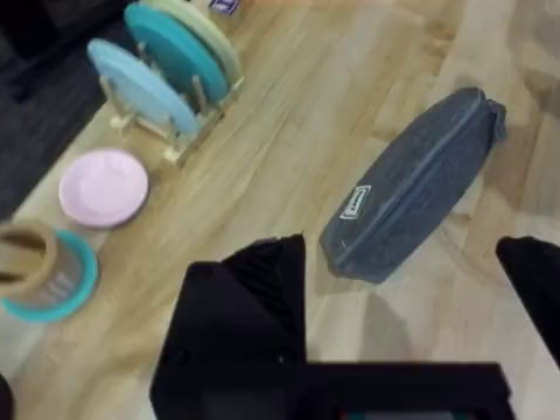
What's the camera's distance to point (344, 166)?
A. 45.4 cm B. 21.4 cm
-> A
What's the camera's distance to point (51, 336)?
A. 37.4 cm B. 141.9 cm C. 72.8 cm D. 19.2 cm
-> A
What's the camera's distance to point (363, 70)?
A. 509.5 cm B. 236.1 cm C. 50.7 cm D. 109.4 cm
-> C
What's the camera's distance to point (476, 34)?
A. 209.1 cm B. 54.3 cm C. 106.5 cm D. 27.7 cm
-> B
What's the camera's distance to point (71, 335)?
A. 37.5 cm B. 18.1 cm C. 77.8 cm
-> A
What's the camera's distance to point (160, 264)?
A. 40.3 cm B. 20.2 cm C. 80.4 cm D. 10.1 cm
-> A
